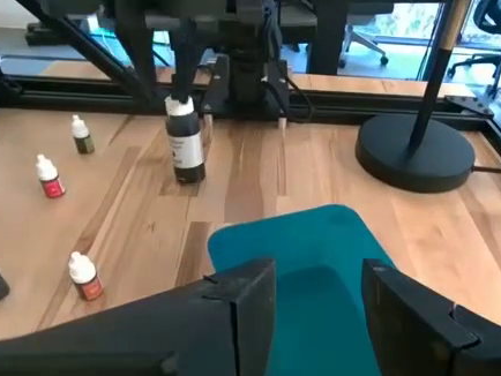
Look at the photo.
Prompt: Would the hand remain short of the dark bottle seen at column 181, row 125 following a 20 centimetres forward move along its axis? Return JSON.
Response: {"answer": true}

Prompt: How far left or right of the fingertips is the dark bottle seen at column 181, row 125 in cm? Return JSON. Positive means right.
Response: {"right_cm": -11.9}

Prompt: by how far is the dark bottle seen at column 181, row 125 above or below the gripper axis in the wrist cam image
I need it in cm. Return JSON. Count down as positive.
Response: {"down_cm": -0.2}

